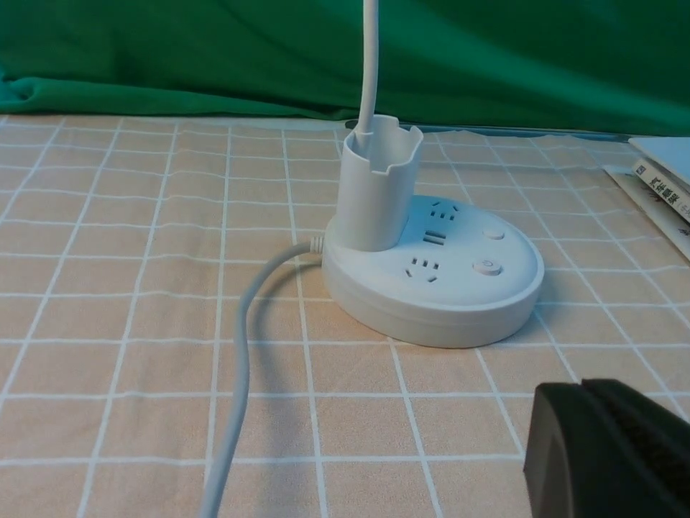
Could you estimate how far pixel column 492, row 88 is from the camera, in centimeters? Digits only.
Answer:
62.5
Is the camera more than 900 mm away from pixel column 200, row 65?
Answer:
No
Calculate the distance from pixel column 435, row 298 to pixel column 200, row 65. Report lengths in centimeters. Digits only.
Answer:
34.2
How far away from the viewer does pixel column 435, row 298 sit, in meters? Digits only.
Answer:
0.348
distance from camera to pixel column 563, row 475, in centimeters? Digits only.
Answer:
9.7
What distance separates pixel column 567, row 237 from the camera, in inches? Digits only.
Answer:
18.7
